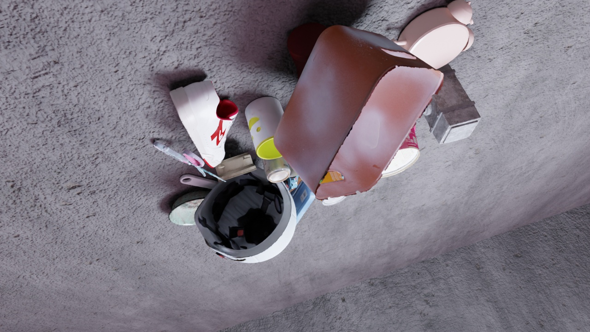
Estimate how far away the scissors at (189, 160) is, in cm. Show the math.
Opposite edges: (155, 139), (225, 181)
Actual span across the view ≈ 17.3 cm
Span in the image = sqrt((225 - 155)^2 + (181 - 139)^2) = 82 px
Focal length ≈ 420 px
Distance from the camera = focal length * actual span / span in the image = 420 * 17.3 / 82 = 88.6 cm
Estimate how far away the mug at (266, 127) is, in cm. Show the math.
Opposite edges: (260, 97), (277, 158)
Actual span across the view ≈ 13.2 cm
Span in the image = sqrt((277 - 260)^2 + (158 - 97)^2) = 63 px
Distance from the camera = focal length * actual span / span in the image = 420 * 13.2 / 63 = 88.0 cm
